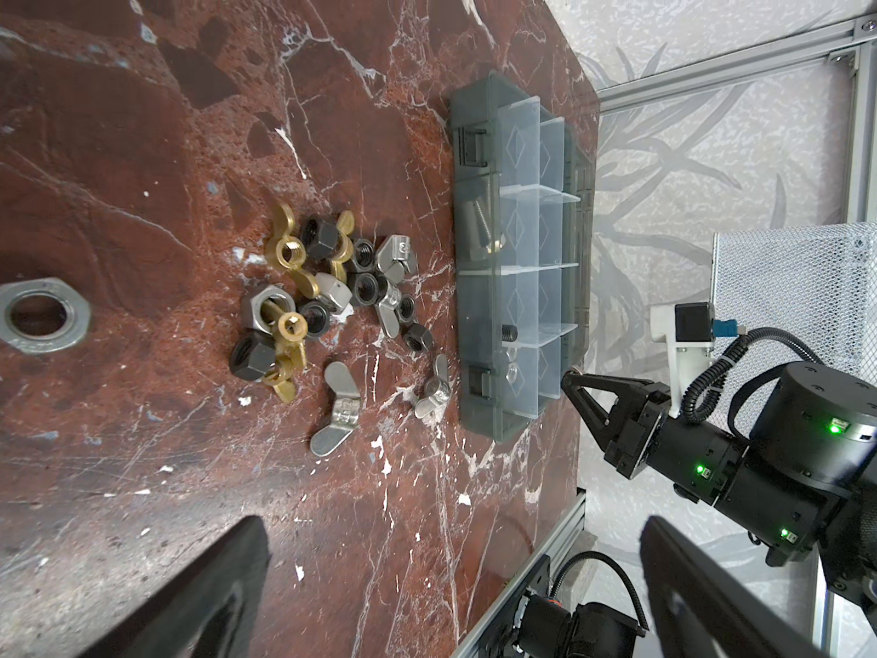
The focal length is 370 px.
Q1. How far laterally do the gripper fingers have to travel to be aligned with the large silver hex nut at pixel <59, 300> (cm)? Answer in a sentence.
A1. The left-right offset of the large silver hex nut at pixel <59, 300> with respect to the end effector is 14.5 cm left.

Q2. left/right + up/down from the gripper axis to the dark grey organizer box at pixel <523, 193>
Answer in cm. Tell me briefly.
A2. Move the gripper 6.5 cm right and 3.6 cm up.

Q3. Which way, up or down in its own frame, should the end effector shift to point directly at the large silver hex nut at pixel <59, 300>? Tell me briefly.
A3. It's up in the gripper's frame.

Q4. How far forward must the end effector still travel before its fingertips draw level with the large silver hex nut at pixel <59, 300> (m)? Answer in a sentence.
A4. The forward offset of the large silver hex nut at pixel <59, 300> from the gripper's fingertips along the tool axis is 0.062 m.

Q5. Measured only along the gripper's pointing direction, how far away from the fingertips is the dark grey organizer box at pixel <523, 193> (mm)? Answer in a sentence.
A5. The approach-axis offset between the TCP and the dark grey organizer box at pixel <523, 193> is 310 mm.

